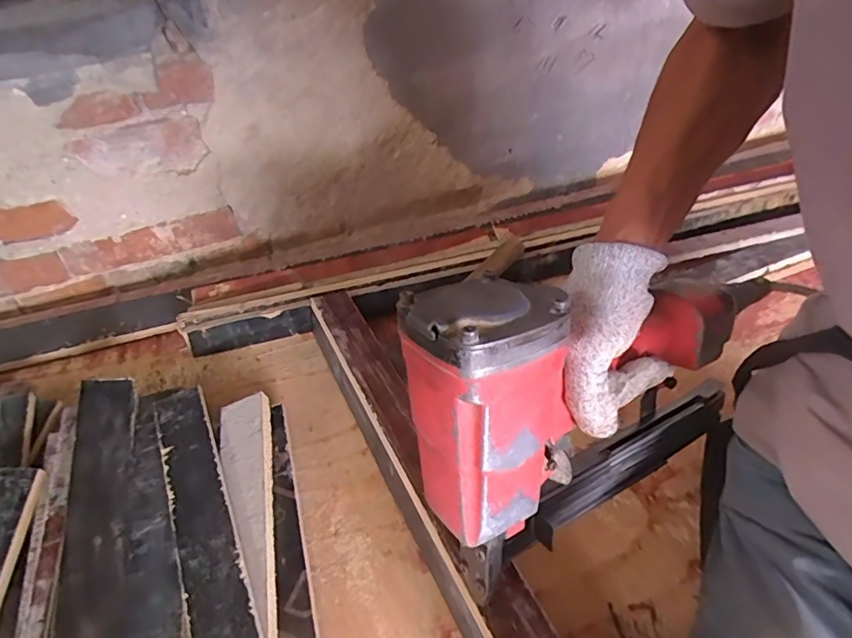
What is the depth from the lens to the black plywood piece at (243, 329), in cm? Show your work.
Edge pixels: (190, 345), (312, 317)
Actual size across the view ≈ 15.8 cm
Size in the image = √((312 - 190)² + (345 - 317)²) = 125 px
Focal length ≈ 510 px
Depth = focal length × actual size / size in the image = 510 × 15.8 / 125 = 64.5 cm
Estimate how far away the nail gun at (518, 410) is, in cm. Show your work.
Edge pixels: (397, 307), (738, 307)
Actual size across the view ≈ 24.6 cm
Size in the image = 738 - 397 = 341 px
Depth = focal length × actual size / size in the image = 510 × 24.6 / 341 = 36.8 cm
